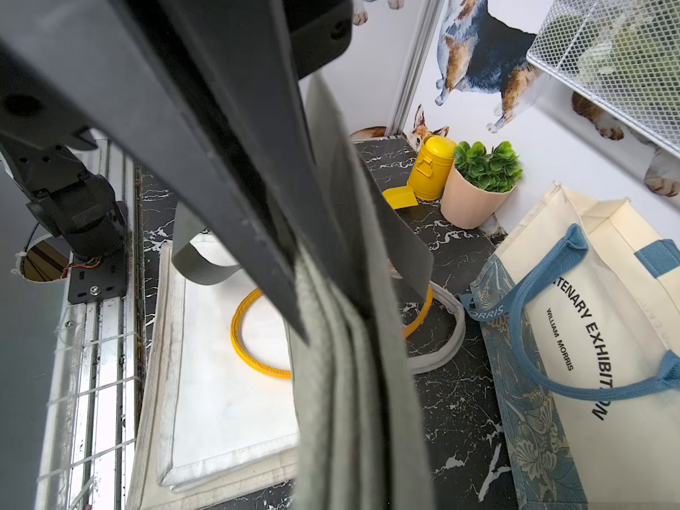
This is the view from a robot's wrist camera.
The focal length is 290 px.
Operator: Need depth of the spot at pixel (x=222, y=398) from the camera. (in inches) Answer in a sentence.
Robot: The range from the camera to the spot at pixel (x=222, y=398) is 14 in.
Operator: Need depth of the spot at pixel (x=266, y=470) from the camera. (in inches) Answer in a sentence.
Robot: The range from the camera to the spot at pixel (x=266, y=470) is 13 in.
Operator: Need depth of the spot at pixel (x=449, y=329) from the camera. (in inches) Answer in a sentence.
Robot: The range from the camera to the spot at pixel (x=449, y=329) is 20 in.
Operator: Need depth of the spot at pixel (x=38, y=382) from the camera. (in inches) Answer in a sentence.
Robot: The range from the camera to the spot at pixel (x=38, y=382) is 15 in.
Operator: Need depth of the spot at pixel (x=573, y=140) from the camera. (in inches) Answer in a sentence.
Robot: The range from the camera to the spot at pixel (x=573, y=140) is 19 in.
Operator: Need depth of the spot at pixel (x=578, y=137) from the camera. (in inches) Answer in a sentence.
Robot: The range from the camera to the spot at pixel (x=578, y=137) is 19 in.
